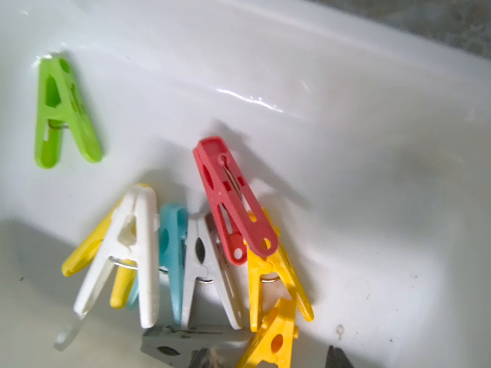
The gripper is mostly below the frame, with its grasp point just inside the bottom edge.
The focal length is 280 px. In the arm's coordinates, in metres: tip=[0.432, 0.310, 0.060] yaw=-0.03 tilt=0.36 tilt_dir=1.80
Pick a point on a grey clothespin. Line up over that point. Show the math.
Grey clothespin: at (172, 341)
Going straight down, the gripper lands at: (274, 304)
Offset right in the image ≈ -0.051 m
Offset up in the image ≈ -0.021 m
Image right, in the arm's axes = (cos(yaw), sin(yaw)) = (cos(-0.03), sin(-0.03)) = (1.000, -0.030)
Image up, in the arm's axes = (-sin(yaw), cos(yaw)) = (0.030, 1.000)
Move = offset right × image right + offset up × image up = -0.051 × (1.000, -0.030) + (-0.021) × (0.030, 1.000) = (-0.052, -0.019) m
Goal = tip + move = (0.432, 0.310) + (-0.052, -0.019) = (0.380, 0.291) m
Distance to move = √((-0.052)² + (-0.019)²) = 0.055 m
Lined up before the move (within 0.02 m)? 0.055 ≥ 0.02, so no
